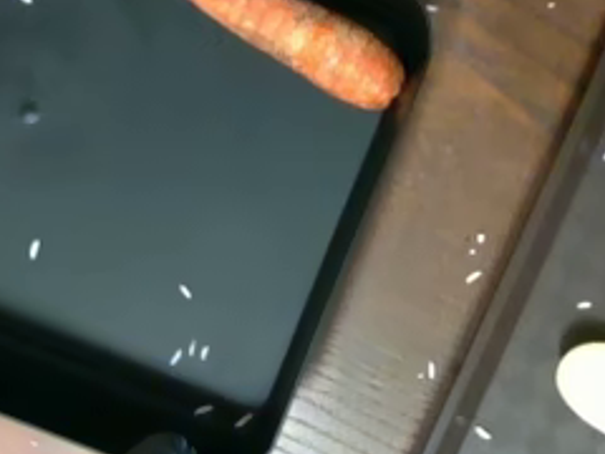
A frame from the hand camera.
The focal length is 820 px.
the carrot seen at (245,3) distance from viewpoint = 30 centimeters
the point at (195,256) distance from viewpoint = 32 centimeters
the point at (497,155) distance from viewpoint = 31 centimeters
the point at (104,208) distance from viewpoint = 33 centimeters
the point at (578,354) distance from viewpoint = 30 centimeters
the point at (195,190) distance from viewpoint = 32 centimeters
